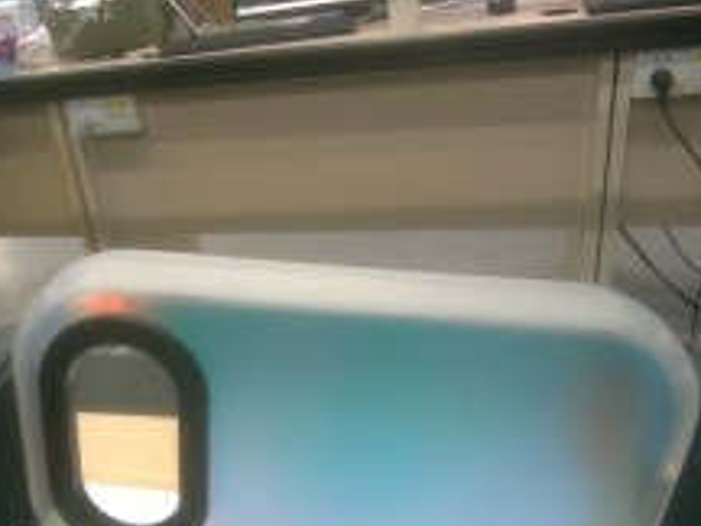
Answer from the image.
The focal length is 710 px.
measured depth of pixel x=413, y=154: 1.6 m
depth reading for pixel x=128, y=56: 1.6 m
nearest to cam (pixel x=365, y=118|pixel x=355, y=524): pixel x=355, y=524
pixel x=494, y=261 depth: 1.7 m
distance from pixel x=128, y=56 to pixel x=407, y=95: 0.6 m
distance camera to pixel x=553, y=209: 1.6 m
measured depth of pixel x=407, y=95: 1.5 m
